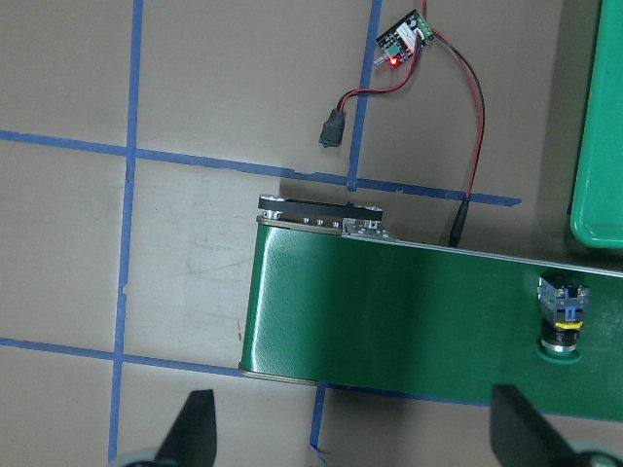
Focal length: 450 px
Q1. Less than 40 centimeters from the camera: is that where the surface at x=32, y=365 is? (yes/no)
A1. no

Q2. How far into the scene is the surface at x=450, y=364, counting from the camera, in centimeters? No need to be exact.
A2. 44 centimeters

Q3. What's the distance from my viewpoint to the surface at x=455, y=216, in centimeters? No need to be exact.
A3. 49 centimeters

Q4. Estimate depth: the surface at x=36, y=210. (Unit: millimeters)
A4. 499 millimeters

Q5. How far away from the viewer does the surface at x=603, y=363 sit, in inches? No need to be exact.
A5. 17 inches

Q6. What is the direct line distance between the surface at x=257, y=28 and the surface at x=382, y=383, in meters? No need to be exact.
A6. 0.38 meters

